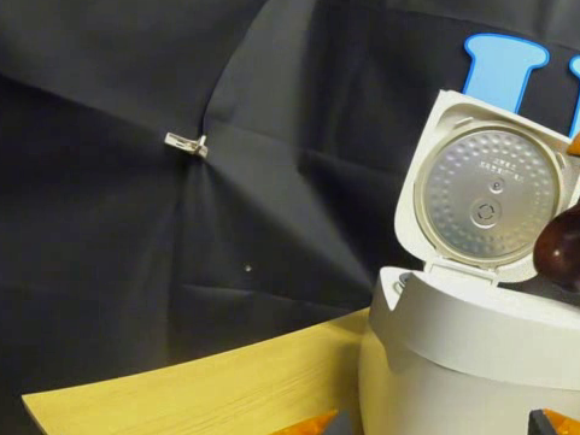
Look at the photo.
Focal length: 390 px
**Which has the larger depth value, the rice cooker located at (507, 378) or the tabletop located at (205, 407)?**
tabletop

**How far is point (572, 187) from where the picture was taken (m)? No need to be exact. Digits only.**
0.43

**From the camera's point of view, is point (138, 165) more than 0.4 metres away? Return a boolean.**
True

